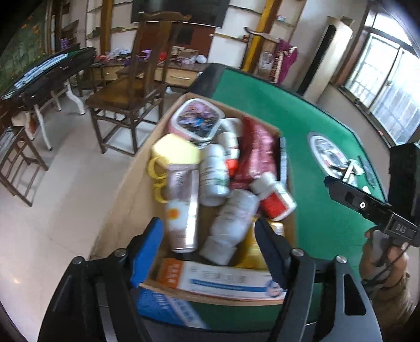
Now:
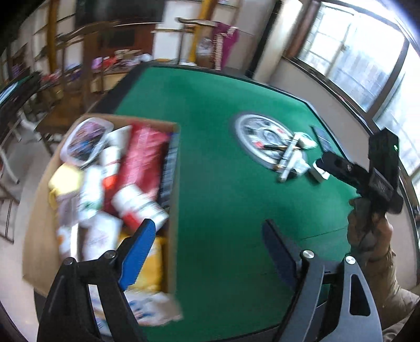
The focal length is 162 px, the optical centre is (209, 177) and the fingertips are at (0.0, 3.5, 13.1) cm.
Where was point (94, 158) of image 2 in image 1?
[212, 138]
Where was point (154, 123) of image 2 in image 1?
[262, 122]
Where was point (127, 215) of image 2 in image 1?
[269, 198]
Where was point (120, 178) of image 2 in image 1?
[246, 163]
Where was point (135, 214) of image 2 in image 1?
[277, 197]
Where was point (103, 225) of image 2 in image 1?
[249, 203]
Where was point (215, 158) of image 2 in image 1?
[301, 167]
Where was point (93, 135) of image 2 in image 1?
[206, 115]
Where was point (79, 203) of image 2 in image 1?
[207, 177]
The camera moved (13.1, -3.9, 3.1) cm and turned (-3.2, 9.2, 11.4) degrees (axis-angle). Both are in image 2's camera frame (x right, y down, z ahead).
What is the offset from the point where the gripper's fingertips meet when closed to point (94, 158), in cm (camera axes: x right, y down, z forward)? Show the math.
In image 1: (212, 138)
Lens distortion: too large to triangulate
Depth ≈ 20.3 cm
Right of the camera ≈ -17.9 cm
Down from the camera ≈ -2.9 cm
From the fingertips = (right, down, depth) - fingertips = (-17.9, -2.9, 20.3) - (0.0, 3.5, 13.1) = (-17.9, -6.4, 7.2) cm
Between the fingers? no
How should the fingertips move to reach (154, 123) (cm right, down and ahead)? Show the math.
In image 1: (262, 122)
Lens distortion: too large to triangulate
Depth ≈ 27.0 cm
Right of the camera ≈ -10.0 cm
Down from the camera ≈ -9.8 cm
From the fingertips = (right, down, depth) - fingertips = (-10.0, -9.8, 27.0) - (0.0, 3.5, 13.1) = (-10.0, -13.3, 13.9) cm
Between the fingers? no
